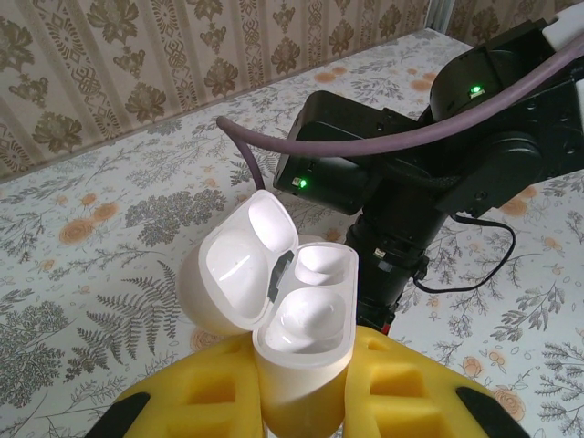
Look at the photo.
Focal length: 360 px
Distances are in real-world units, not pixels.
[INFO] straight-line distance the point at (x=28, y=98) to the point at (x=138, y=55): 16.5 centimeters
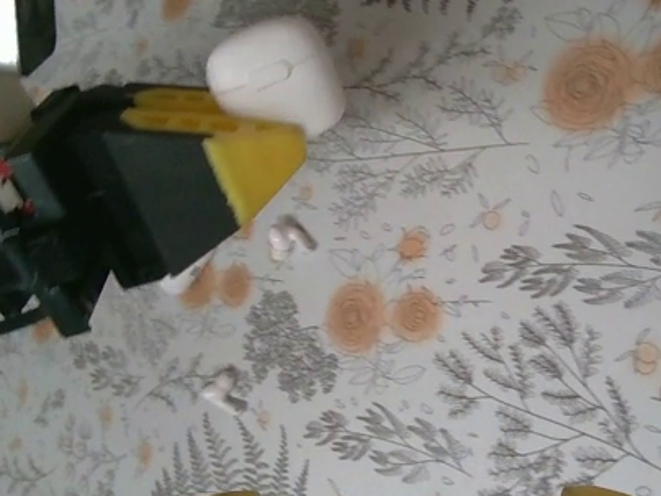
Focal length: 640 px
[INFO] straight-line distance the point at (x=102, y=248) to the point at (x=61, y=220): 2.4 centimeters
